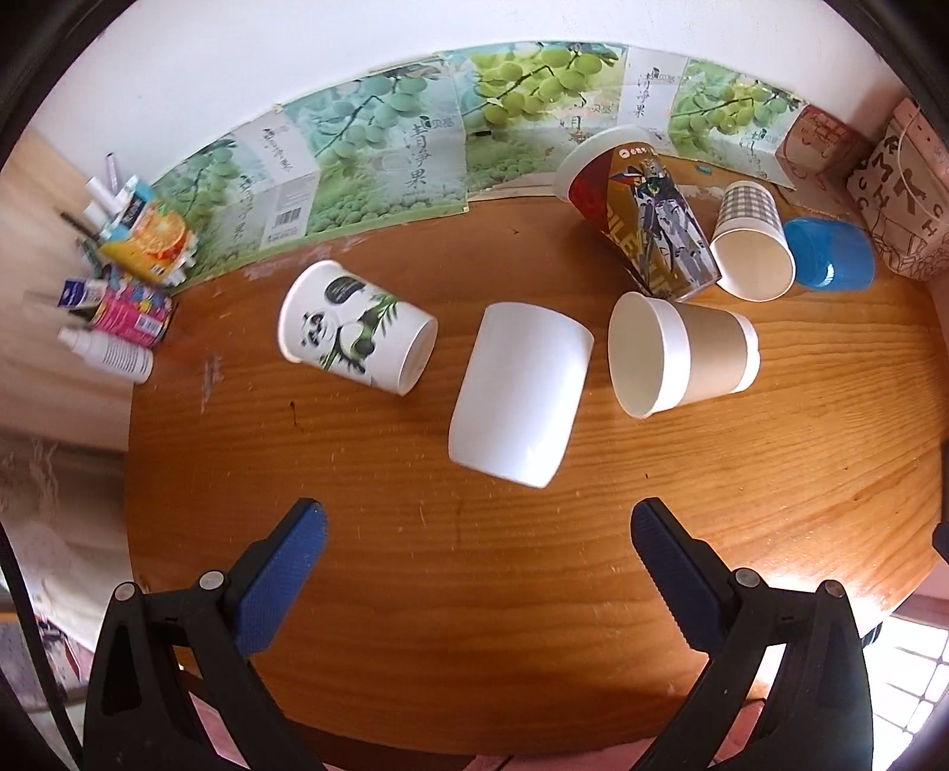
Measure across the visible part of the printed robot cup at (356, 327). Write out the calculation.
True span ≈ 5.9 cm
Edges: (334, 373), (378, 286)
Span in the image = sqrt((378 - 334)^2 + (373 - 286)^2) = 97 px
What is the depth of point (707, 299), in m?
0.236
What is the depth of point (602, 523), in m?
0.216
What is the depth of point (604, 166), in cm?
18.8
